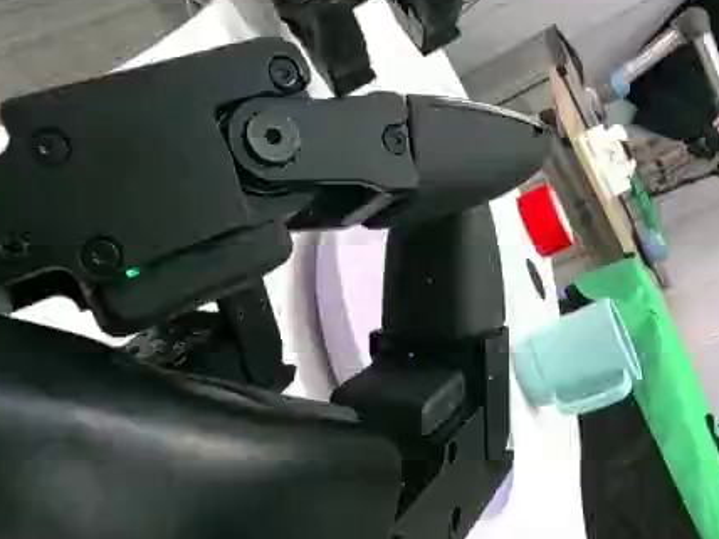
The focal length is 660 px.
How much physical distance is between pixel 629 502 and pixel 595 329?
0.412 m

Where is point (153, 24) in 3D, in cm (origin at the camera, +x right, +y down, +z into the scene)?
(-45.2, -54.2, 151.8)

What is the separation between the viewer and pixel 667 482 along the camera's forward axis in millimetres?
815

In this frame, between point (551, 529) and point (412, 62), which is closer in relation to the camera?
point (551, 529)

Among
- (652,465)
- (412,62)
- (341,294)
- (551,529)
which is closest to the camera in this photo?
(341,294)

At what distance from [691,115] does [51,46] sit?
6.541 ft

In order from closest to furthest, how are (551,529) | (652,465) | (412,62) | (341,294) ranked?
(341,294), (551,529), (412,62), (652,465)

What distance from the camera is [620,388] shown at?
0.508 m

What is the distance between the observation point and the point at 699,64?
215.8 centimetres

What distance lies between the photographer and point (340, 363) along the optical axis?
11.49 inches

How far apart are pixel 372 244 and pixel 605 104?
2.070 m

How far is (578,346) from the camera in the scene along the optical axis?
54.1 cm

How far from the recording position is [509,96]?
1886 mm

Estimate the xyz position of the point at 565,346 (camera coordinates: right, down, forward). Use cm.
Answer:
(17.5, 6.6, 54.8)

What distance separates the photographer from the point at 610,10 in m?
2.394

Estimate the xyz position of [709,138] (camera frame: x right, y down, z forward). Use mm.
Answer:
(1224, -460, 2235)

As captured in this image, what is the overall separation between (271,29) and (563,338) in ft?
1.115

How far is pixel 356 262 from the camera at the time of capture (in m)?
0.364

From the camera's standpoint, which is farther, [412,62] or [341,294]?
[412,62]

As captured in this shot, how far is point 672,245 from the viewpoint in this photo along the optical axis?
2660mm

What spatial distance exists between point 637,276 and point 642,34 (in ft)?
5.384

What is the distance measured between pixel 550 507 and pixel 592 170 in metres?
1.397
